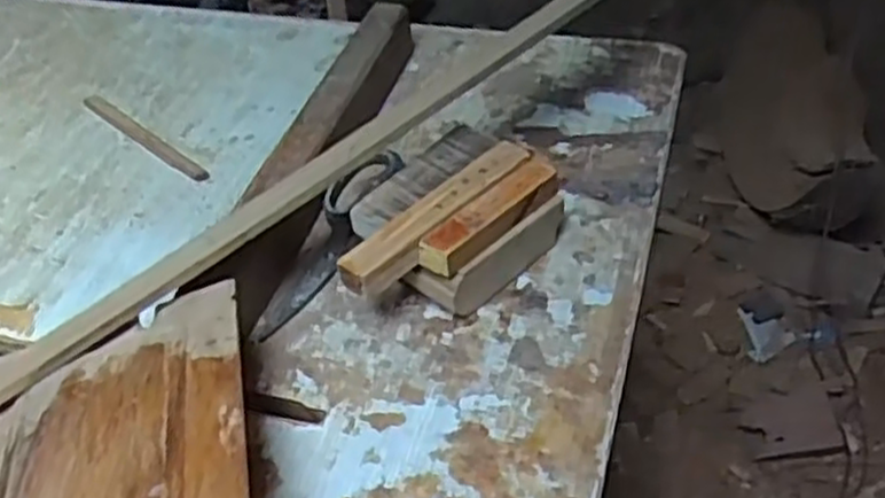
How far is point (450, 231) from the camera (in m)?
0.54
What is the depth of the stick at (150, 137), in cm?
74.0
